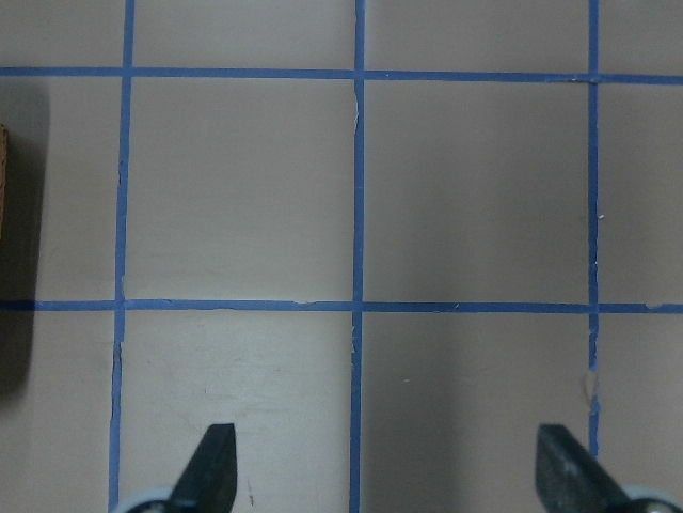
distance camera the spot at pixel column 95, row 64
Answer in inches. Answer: Looks like 19.2 inches.
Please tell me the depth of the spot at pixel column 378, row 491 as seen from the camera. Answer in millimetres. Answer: Somewhere near 507 millimetres.
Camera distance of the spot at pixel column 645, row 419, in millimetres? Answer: It's about 513 millimetres away.
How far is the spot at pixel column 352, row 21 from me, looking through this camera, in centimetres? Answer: About 49.2 centimetres from the camera.
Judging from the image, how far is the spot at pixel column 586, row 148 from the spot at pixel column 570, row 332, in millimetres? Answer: It comes to 187 millimetres.
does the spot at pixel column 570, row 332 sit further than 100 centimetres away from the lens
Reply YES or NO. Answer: NO.
